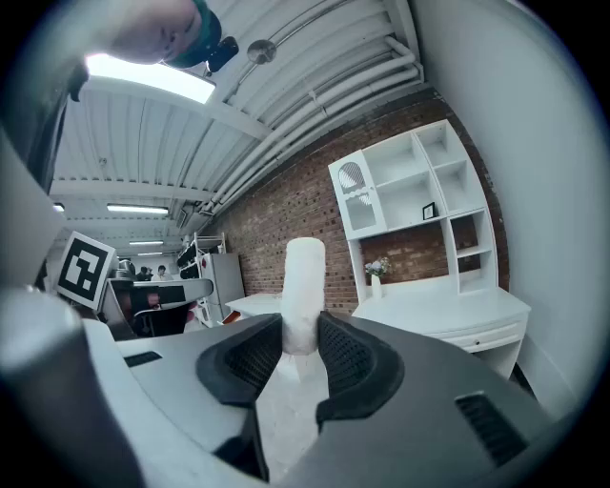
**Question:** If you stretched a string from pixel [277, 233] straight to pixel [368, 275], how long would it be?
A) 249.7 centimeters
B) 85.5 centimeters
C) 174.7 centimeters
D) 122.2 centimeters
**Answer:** D)

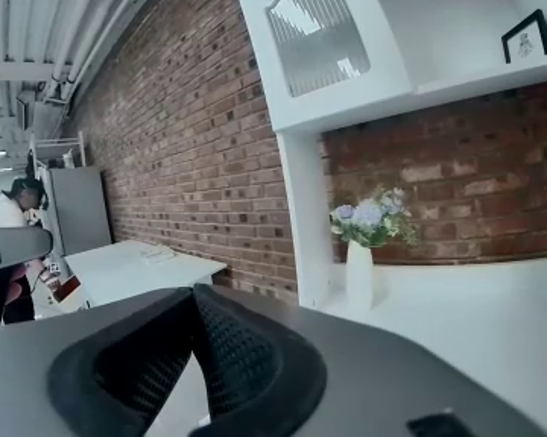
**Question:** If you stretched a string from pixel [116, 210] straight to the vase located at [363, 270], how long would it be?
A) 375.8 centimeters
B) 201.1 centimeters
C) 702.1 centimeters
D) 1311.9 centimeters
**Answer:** B)

